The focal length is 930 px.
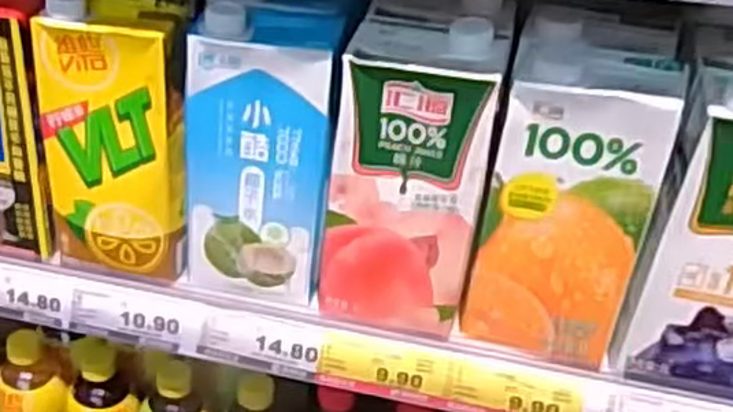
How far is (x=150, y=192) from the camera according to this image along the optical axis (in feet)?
2.050

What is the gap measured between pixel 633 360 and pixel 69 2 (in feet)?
1.396

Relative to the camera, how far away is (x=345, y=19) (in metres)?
0.605

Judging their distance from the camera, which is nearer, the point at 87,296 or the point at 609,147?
the point at 609,147

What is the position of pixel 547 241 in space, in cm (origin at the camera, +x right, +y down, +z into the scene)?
(10.9, 2.3, 60.2)

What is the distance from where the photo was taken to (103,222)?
636 millimetres

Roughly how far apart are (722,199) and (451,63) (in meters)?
0.168

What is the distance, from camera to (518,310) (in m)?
0.633

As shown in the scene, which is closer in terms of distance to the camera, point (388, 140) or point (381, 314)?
point (388, 140)

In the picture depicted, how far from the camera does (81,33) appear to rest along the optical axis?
57.6 cm

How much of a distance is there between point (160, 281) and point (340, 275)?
0.436ft

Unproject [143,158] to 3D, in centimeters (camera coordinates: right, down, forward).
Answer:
(-14.9, -3.3, 60.9)

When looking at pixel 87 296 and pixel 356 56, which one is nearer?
pixel 356 56

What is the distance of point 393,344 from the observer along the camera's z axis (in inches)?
25.29

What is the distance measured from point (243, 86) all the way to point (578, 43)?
203 millimetres

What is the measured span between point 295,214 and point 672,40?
25.2cm

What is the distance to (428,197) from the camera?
1.958ft

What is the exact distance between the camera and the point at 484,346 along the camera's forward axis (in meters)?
0.651

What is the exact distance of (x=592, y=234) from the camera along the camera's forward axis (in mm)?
591

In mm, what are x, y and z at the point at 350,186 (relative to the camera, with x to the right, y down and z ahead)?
(-12, -12, 605)

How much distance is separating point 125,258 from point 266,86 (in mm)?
167
